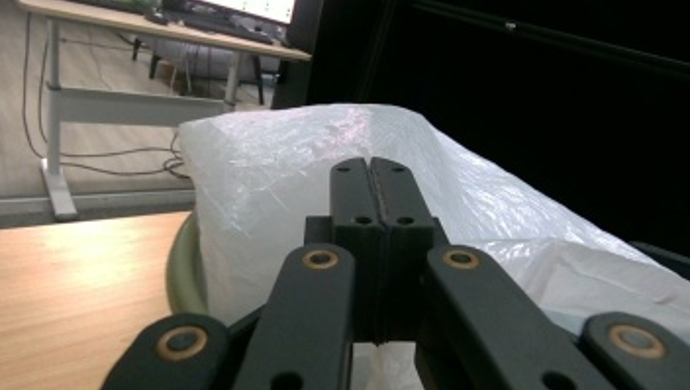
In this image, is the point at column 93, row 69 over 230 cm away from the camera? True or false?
True
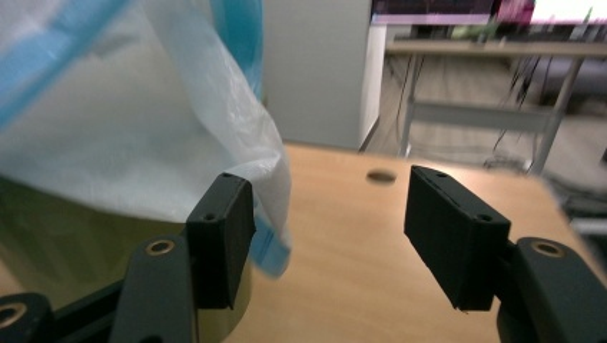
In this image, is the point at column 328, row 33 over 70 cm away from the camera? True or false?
True
